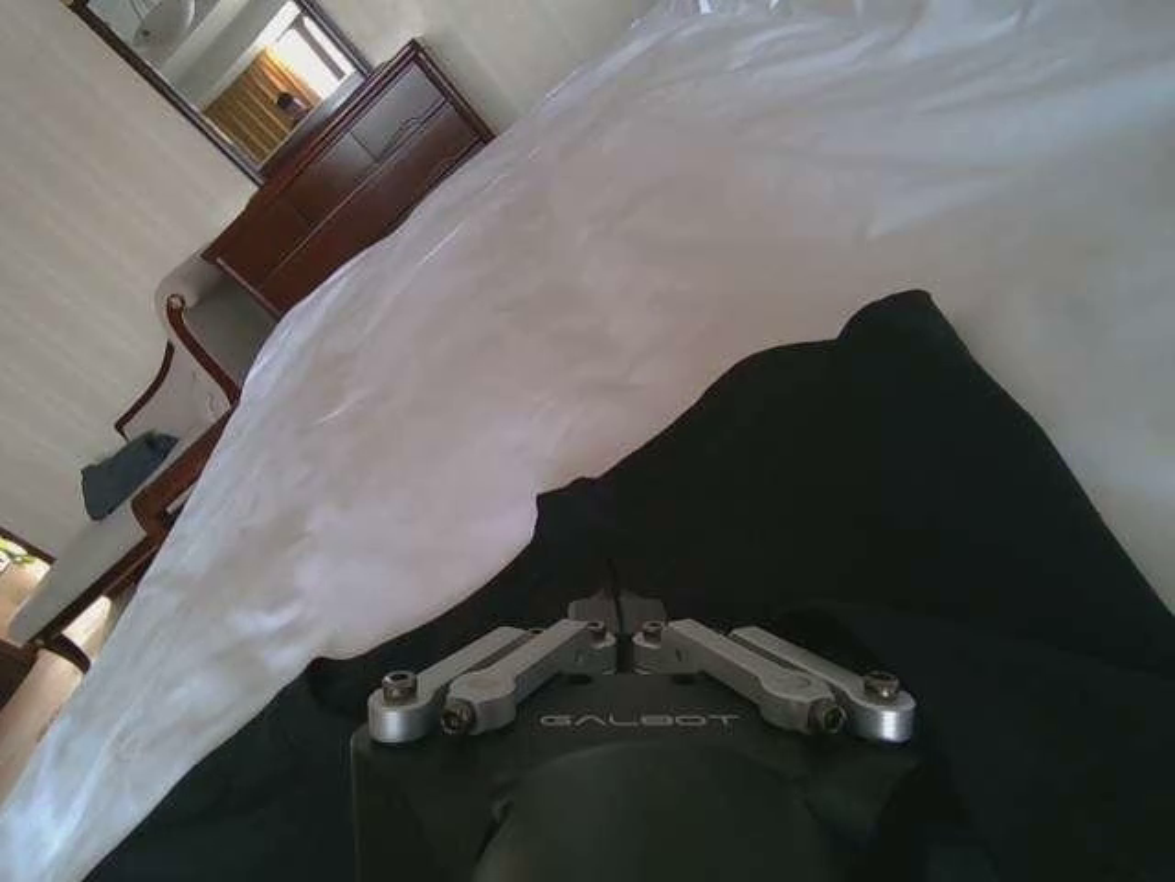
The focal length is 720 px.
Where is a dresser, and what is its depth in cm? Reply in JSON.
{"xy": [357, 173], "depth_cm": 272.1}
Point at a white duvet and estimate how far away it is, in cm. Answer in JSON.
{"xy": [764, 166], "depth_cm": 43.9}
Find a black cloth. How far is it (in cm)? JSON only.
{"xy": [858, 500], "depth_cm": 23.1}
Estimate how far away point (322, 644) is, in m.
0.42
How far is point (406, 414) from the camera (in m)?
0.57
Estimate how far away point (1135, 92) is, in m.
0.27
